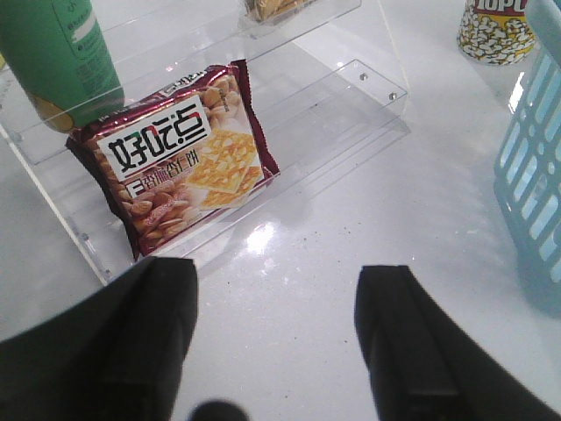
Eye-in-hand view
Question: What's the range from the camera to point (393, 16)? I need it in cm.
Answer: 60.6

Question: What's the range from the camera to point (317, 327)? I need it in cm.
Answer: 33.7

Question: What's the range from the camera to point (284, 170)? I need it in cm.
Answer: 43.5

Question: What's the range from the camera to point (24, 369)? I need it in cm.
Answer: 6.7

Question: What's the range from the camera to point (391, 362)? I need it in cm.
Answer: 8.1

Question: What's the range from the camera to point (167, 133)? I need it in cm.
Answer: 31.6

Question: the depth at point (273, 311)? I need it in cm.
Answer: 34.5

